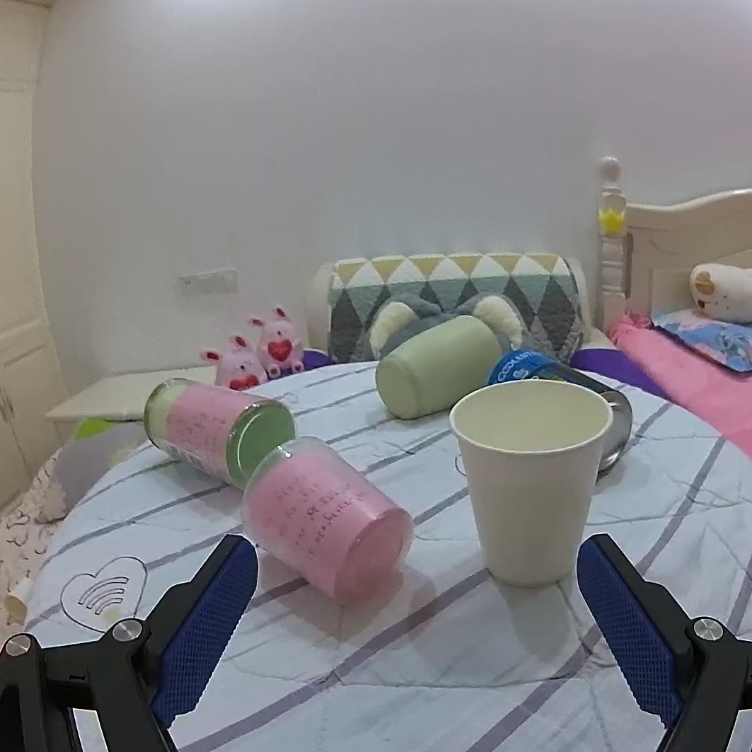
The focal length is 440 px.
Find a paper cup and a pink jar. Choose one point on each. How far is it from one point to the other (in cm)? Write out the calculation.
Paper cup: pixel (529, 479), depth ≈ 16.8 cm
Pink jar: pixel (325, 525), depth ≈ 18.5 cm
Gap across the image ≈ 8.8 cm
Depth gap = 18.5 - 16.8 = 1.7 cm
Distance = sqrt(gap across the image^2 + depth gap^2) = sqrt(8.8^2 + 1.7^2) = 9.0 cm
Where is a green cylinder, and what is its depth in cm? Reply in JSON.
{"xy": [438, 371], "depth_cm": 37.5}
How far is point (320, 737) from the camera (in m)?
0.13
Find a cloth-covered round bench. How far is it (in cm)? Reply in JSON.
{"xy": [424, 696], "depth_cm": 14.9}
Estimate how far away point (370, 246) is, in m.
1.22
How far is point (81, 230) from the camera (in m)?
1.24
